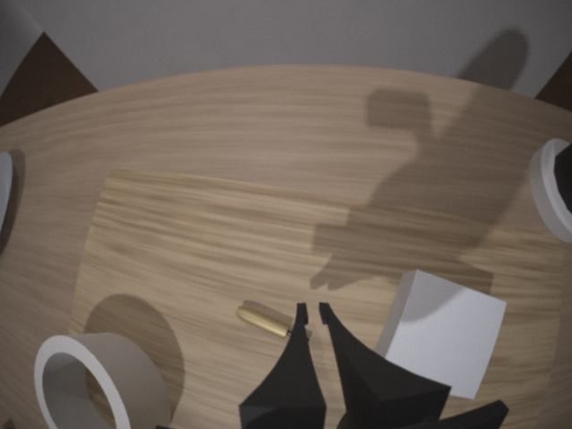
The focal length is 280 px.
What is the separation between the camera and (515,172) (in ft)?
0.55

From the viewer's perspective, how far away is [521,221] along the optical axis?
0.16 meters

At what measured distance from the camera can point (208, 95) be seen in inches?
8.63

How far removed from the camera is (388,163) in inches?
7.15

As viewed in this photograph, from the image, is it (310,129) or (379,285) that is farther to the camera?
(310,129)

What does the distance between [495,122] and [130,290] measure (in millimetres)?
325

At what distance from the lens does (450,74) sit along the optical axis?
19.97 inches

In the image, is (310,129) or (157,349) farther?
(310,129)

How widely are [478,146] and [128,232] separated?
11.15 inches

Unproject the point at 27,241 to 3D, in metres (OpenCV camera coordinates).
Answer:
(-0.280, 0.029, 0.204)

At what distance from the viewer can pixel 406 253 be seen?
0.16 m

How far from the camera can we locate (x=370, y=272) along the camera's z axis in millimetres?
162

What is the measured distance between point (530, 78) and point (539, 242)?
0.60 meters

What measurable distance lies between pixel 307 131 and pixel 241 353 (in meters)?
0.16

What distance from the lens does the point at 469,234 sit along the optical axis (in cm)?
16.0

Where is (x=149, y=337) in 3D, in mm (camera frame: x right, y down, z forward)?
(-96, 87, 164)

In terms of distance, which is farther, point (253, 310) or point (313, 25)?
point (313, 25)
